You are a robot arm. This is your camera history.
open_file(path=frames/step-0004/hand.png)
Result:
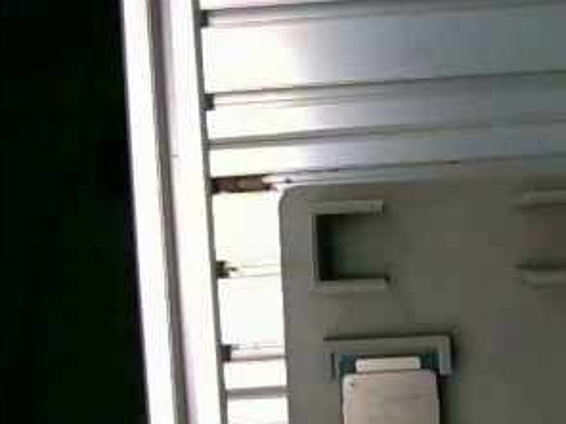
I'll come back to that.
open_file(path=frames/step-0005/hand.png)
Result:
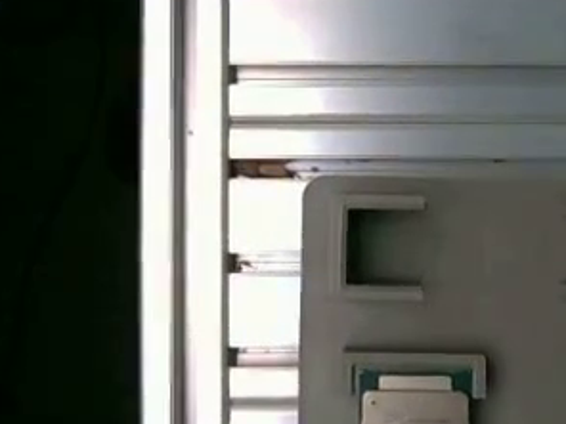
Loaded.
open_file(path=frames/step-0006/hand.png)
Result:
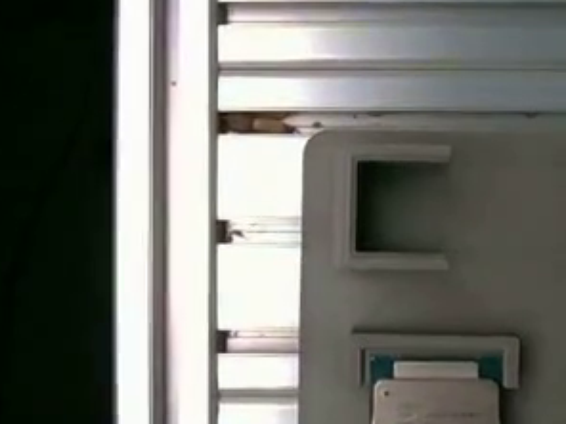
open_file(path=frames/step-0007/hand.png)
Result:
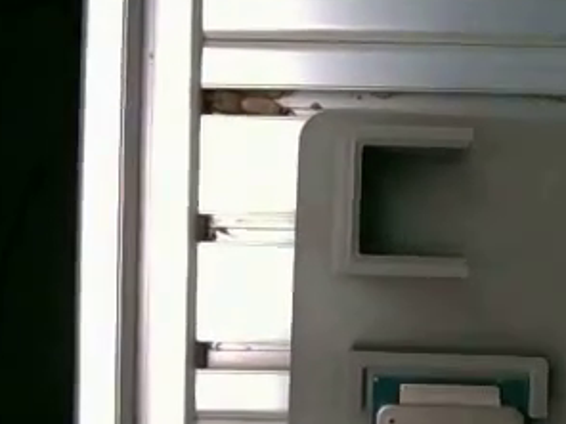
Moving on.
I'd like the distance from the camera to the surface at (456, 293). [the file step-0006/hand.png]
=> That's 26.4 centimeters.
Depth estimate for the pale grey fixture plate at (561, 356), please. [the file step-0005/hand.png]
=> Around 30.3 centimeters.
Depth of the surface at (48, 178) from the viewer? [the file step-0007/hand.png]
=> The depth is 110.8 centimeters.
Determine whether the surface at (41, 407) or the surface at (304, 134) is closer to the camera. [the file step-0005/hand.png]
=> That's the surface at (304, 134).
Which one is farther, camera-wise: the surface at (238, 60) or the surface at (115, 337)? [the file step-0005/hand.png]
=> The surface at (115, 337).
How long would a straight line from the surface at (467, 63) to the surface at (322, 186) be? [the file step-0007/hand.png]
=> Best guess: 6.0 centimeters.
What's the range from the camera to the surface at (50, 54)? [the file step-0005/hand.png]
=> Roughly 119.5 centimeters.
